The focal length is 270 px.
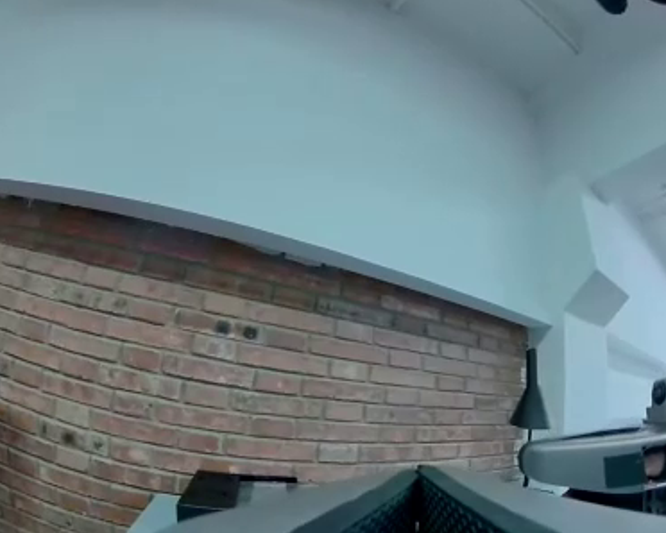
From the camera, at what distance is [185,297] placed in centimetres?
70.5

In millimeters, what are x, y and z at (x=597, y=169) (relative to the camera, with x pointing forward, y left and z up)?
(908, -1193, 570)

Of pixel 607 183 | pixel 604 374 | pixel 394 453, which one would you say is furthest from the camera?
pixel 607 183

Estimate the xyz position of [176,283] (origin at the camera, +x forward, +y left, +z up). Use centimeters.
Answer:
(71.2, 41.2, -2.9)

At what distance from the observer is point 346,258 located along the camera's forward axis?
720 millimetres

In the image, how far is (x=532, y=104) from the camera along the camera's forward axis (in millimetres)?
1505

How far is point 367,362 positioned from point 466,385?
1.245ft

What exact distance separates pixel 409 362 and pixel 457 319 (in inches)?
10.26

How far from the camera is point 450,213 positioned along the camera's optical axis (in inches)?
33.95

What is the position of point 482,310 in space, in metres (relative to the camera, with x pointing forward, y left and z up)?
(0.833, -0.515, -0.138)

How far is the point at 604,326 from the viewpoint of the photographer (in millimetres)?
840

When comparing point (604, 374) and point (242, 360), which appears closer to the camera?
point (242, 360)

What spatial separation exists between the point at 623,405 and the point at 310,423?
7.267 feet

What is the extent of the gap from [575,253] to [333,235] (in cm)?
95.5

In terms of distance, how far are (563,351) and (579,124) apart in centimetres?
130.6

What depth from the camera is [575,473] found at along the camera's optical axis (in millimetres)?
79

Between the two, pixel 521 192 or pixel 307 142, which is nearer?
pixel 307 142

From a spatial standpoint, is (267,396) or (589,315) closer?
(267,396)

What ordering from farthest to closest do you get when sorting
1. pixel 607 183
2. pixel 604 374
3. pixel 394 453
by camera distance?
1. pixel 607 183
2. pixel 604 374
3. pixel 394 453

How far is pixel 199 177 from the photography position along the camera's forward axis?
2.247 ft

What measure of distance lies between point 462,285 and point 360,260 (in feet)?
1.096

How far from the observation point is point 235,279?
2.467 ft

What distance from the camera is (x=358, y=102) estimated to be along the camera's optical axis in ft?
3.050
